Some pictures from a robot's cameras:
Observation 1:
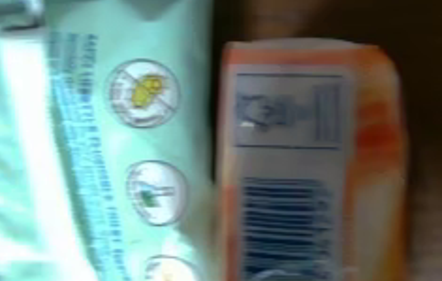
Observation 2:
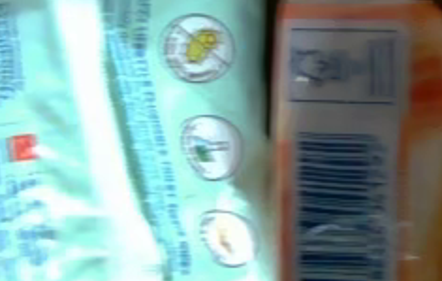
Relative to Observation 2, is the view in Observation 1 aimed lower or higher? Higher
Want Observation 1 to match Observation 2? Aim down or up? Down
